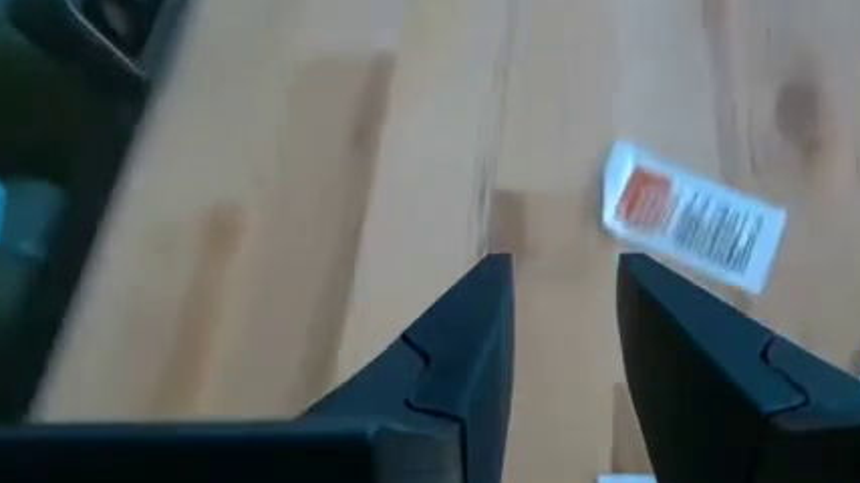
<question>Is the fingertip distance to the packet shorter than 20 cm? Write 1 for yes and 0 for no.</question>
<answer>1</answer>
